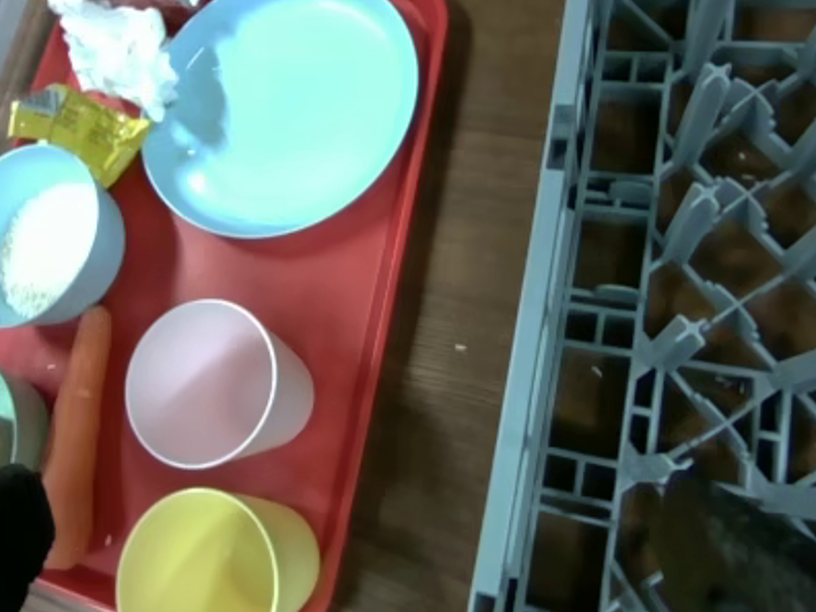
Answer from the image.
Prompt: Suppose you tipped the photo onto its side so its top edge faced right. Which of the yellow wrapper or the carrot would sit nearer the left edge? Return JSON.
Response: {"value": "the carrot"}

Prompt: If the camera image were mistakenly flipped horizontally, would the yellow wrapper appear to the left or right of the gripper? Return JSON.
Response: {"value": "right"}

Prompt: Suppose the gripper picks items starting from the bottom of the frame and working up. Which of the carrot or the yellow wrapper does it pick first? Return JSON.
Response: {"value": "the carrot"}

Prompt: For the yellow wrapper to be kept by the crop, which half of the frame should be trimmed off, right or left? Return JSON.
Response: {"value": "right"}

Prompt: If a spotlight crossed the photo starting at the right edge, would it light the carrot after or before lighting the centre? Return JSON.
Response: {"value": "after"}

